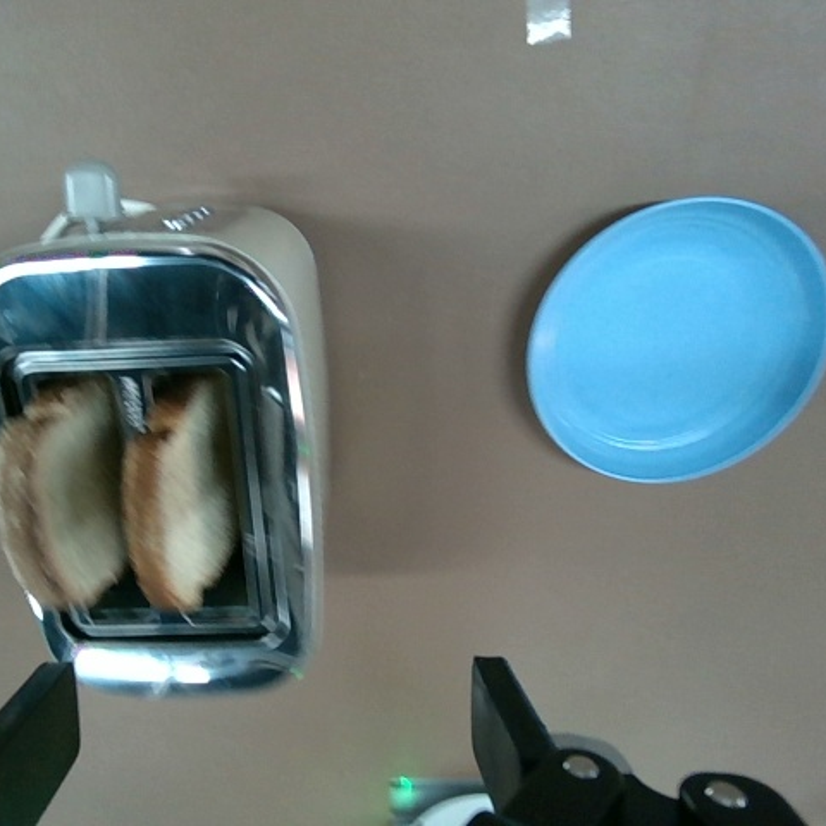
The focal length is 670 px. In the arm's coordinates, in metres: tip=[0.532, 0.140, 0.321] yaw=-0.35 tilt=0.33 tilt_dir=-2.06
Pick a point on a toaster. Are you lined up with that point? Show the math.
Toaster: pixel (295, 362)
Going straight down, the gripper lands at: (315, 399)
Offset right in the picture ≈ -0.007 m
Offset up in the picture ≈ 0.028 m
Picture right, in the arm's axes = (cos(yaw), sin(yaw)) = (cos(-0.35), sin(-0.35)) = (0.939, -0.343)
Picture up, in the arm's axes = (-sin(yaw), cos(yaw)) = (0.343, 0.939)
Move = offset right * picture right + offset up * picture up = -0.007 * (0.939, -0.343) + 0.028 * (0.343, 0.939) = (0.003, 0.029) m
New position = tip + move = (0.532, 0.140) + (0.003, 0.029) = (0.535, 0.169) m
Length of the move = sqrt(0.003^2 + 0.029^2) = 0.029 m
Lined up (within 0.02 m)? 0.029 >= 0.02, so no
